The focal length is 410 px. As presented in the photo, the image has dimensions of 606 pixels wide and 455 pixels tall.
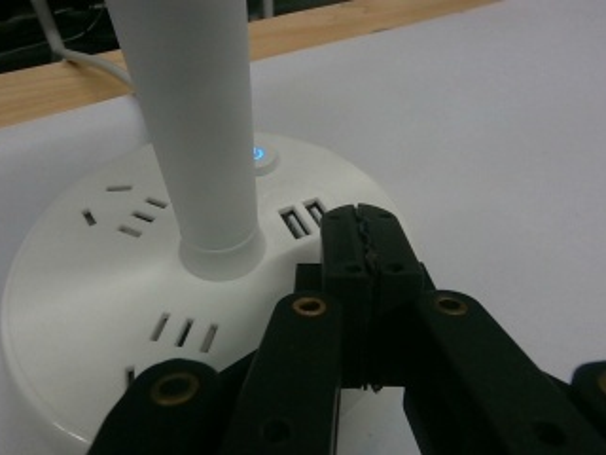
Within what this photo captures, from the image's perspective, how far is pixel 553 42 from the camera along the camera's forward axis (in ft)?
0.963

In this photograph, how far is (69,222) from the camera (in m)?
0.123

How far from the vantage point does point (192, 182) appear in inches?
3.50

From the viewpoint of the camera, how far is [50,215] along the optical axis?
12.5cm

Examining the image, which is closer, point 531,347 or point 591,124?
point 531,347

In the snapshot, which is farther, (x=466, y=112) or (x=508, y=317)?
(x=466, y=112)

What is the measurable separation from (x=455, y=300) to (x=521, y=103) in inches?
8.23

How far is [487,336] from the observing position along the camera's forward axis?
0.063 meters

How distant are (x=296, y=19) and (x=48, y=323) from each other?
1.041 feet

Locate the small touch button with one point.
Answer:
(260, 154)

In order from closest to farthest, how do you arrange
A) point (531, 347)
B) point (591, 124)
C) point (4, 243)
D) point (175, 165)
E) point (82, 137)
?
point (175, 165) < point (531, 347) < point (4, 243) < point (82, 137) < point (591, 124)

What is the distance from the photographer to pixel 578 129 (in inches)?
8.64

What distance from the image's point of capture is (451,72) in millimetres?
254

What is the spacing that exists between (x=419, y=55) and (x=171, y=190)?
0.229 meters

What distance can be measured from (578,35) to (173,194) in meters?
0.348

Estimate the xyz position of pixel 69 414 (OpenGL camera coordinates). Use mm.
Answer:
(-50, -40, -89)

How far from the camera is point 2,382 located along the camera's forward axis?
0.120 meters

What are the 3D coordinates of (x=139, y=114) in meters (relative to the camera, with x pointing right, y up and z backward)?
(-0.083, 0.057, -0.210)
